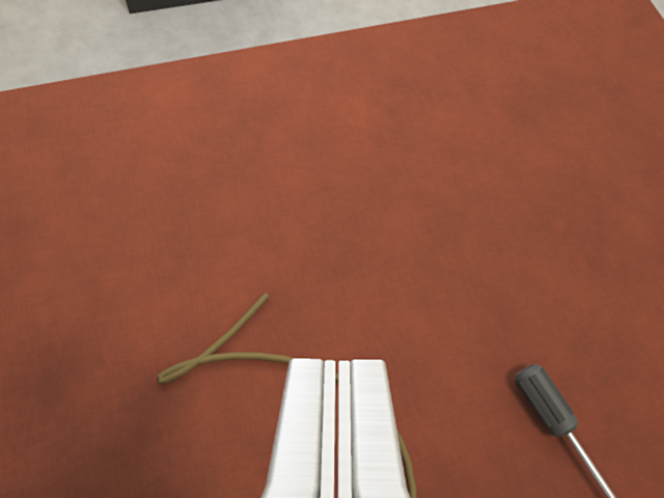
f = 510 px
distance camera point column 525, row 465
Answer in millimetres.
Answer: approximately 383 millimetres
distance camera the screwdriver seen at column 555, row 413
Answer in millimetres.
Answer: approximately 377 millimetres
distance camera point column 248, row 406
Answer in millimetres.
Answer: approximately 372 millimetres
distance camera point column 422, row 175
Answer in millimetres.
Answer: approximately 466 millimetres
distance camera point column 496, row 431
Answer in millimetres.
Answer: approximately 389 millimetres
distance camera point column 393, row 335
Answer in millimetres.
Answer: approximately 406 millimetres
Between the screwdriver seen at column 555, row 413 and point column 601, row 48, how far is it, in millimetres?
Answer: approximately 411 millimetres
